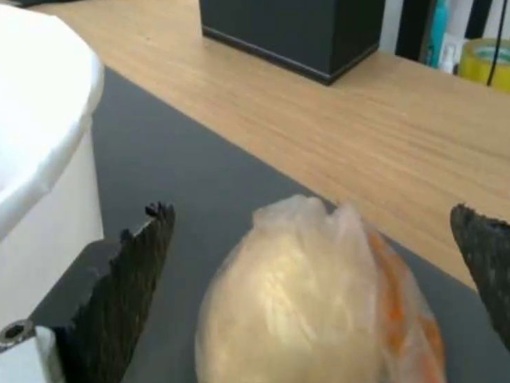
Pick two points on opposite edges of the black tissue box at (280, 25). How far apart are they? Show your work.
Physical size ≈ 22.8 cm
Edge pixels: (202, 25), (381, 25)
Size in the image = 381 - 202 = 179 px
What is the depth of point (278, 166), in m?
0.258
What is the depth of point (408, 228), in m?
0.219
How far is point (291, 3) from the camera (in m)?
0.355
